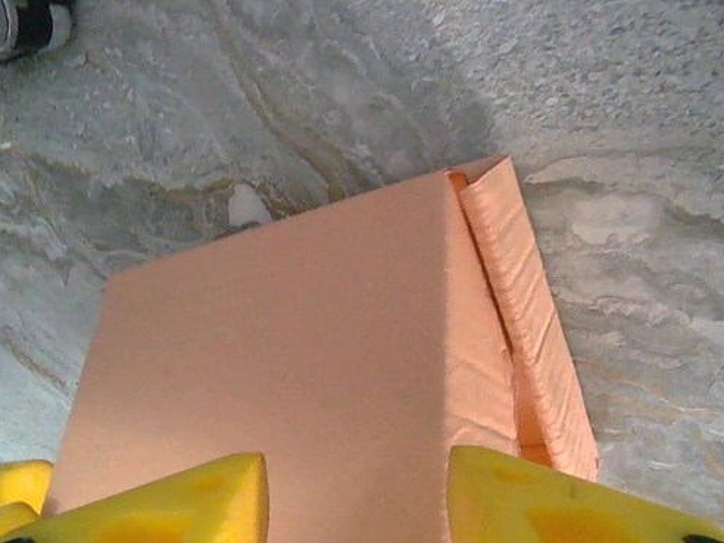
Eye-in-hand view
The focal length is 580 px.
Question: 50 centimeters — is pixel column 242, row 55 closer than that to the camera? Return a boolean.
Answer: True

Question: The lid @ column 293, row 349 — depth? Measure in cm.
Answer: Approx. 14.6 centimeters.

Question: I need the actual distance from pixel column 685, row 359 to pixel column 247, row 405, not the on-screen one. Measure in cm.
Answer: Approx. 12.7 centimeters.

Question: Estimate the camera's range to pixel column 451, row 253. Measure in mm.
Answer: Approx. 133 millimeters.

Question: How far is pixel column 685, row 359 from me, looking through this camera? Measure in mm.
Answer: Approx. 171 millimeters.

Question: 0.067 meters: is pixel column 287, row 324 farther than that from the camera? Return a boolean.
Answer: True

